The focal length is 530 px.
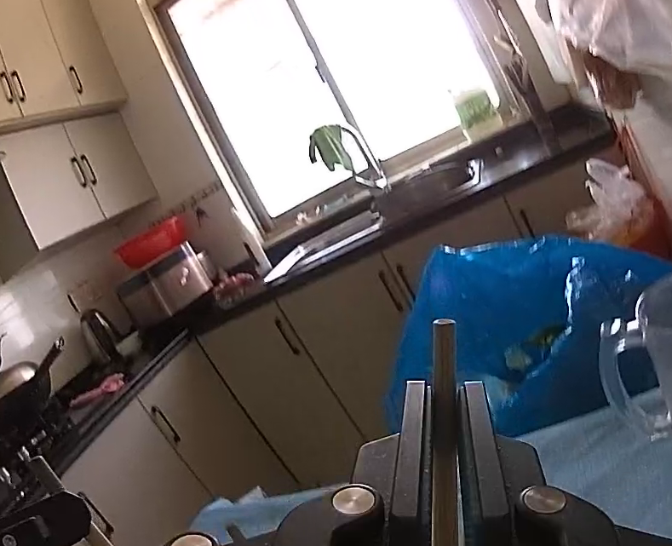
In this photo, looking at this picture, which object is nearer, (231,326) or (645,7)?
(645,7)

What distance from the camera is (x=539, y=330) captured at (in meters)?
0.725

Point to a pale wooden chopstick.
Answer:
(445,353)

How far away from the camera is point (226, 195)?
7.002 ft

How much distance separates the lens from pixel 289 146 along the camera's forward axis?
6.960 ft

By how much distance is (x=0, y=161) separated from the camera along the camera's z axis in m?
1.385

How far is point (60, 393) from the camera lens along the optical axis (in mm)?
1648

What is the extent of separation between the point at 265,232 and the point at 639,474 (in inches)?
79.54

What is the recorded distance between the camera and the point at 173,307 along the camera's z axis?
1671mm

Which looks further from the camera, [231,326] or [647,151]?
[231,326]

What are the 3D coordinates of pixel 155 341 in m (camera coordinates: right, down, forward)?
(-0.630, 0.232, 1.725)

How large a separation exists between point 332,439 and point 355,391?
0.238 m

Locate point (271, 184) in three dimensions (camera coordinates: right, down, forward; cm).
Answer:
(-28.2, -37.3, 220.6)

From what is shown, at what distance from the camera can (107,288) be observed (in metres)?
2.136

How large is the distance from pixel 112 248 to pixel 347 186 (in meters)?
1.111

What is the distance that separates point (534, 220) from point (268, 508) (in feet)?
3.346

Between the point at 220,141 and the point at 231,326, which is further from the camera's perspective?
the point at 220,141

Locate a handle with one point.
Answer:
(612, 371)

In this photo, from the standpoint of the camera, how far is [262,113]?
6.895 ft
